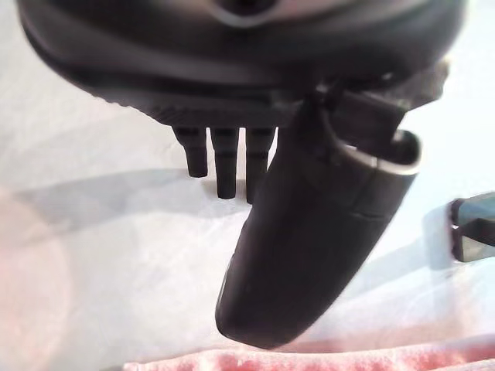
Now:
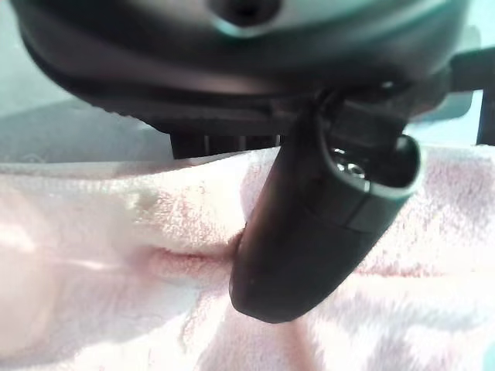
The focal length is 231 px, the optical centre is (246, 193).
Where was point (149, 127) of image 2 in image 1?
moved
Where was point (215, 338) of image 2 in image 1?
out of view
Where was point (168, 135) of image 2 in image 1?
moved
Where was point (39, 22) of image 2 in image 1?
on the gripper
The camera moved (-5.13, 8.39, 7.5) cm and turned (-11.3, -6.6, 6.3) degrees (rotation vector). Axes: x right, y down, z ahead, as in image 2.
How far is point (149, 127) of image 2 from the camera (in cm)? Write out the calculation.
Match in image 1: it moved, so can't triangulate
Estimated depth ≈ 5.2 cm
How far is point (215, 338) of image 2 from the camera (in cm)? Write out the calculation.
Match in image 1: out of view, so can't triangulate
Estimated depth ≈ 10.0 cm
